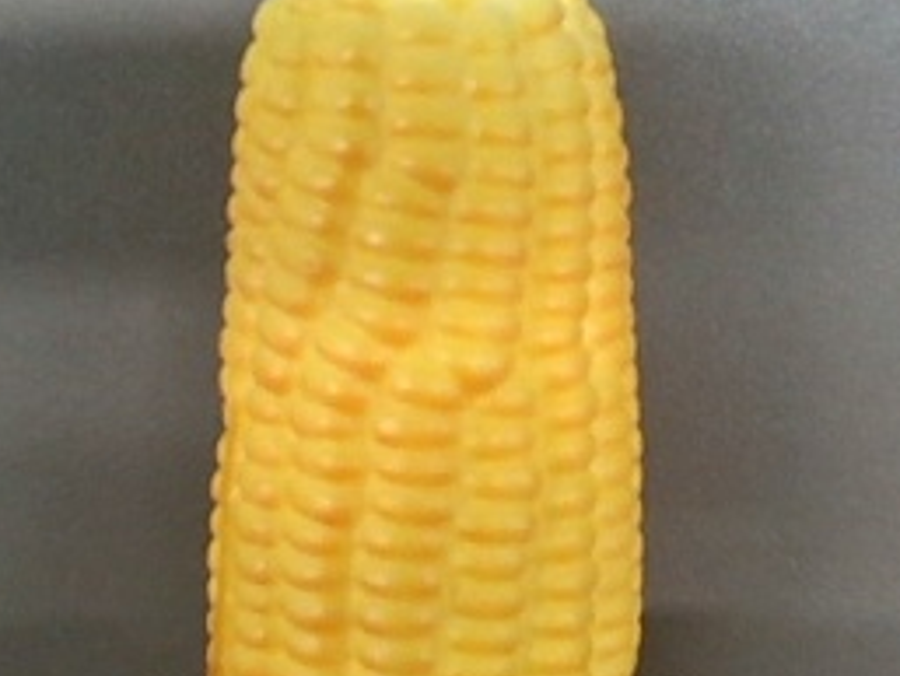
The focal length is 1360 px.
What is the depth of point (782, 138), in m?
0.156
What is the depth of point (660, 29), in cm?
15.4
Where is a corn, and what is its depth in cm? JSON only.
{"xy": [421, 537], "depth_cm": 12.9}
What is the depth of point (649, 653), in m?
0.168
